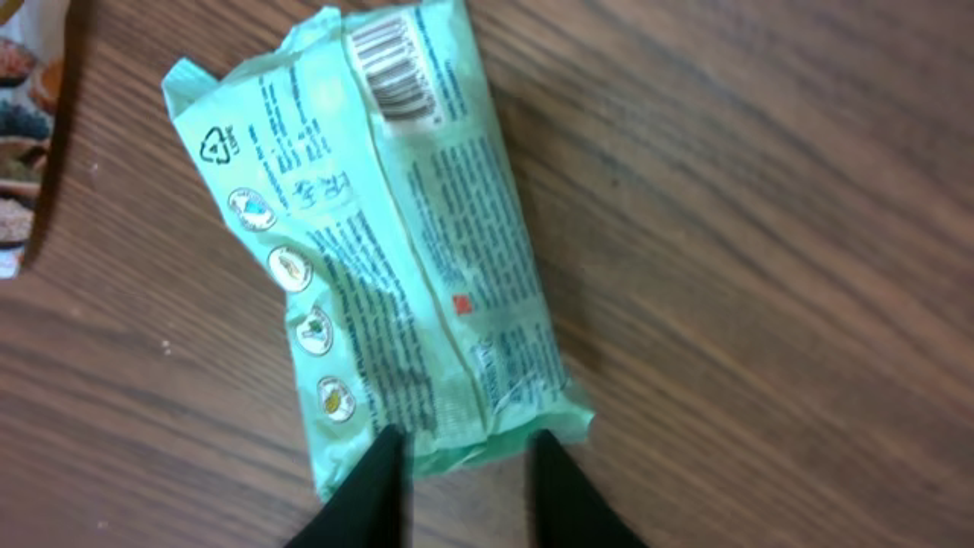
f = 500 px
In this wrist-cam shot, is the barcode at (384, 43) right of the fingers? No
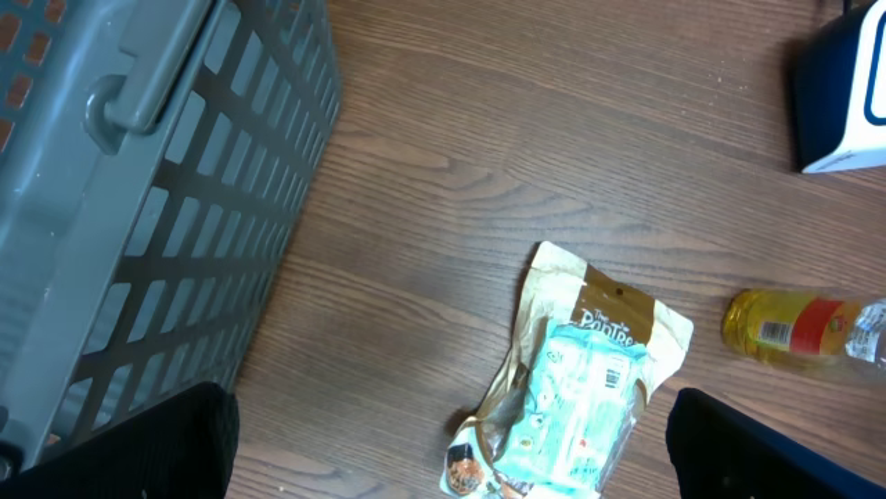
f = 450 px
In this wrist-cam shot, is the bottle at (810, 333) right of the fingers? Yes
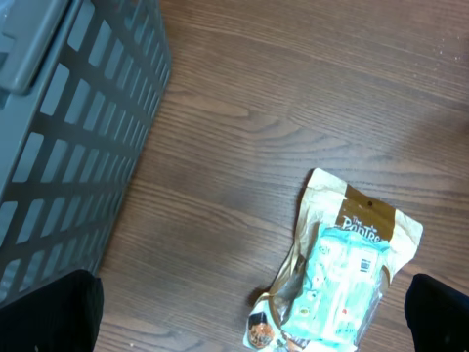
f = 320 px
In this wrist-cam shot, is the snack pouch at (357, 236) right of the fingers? Yes
